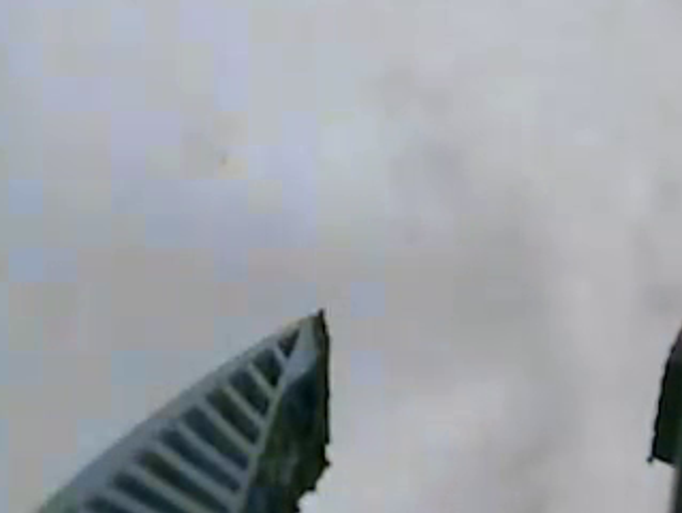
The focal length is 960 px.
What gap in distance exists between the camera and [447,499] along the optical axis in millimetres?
153

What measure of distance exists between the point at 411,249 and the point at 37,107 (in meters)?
0.061

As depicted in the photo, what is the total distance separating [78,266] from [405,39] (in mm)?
62

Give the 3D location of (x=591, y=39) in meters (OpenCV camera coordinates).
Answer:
(0.037, -0.032, 0.138)

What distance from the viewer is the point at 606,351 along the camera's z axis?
146 millimetres

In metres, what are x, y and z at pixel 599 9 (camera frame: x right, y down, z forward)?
(0.038, -0.036, 0.138)

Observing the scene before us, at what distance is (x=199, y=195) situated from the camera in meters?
0.149

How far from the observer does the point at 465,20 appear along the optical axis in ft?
0.459

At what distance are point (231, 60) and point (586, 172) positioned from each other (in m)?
0.056

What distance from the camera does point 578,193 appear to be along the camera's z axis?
14.2 centimetres

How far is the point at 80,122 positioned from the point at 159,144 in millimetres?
13

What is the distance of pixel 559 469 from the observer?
0.150 meters

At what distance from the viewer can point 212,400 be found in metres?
0.105

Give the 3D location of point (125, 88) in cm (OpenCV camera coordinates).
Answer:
(-3.3, -2.6, 14.8)

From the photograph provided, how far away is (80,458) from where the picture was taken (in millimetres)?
159

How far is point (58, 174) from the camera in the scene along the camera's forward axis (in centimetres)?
15.1

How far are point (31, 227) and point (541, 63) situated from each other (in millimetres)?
83
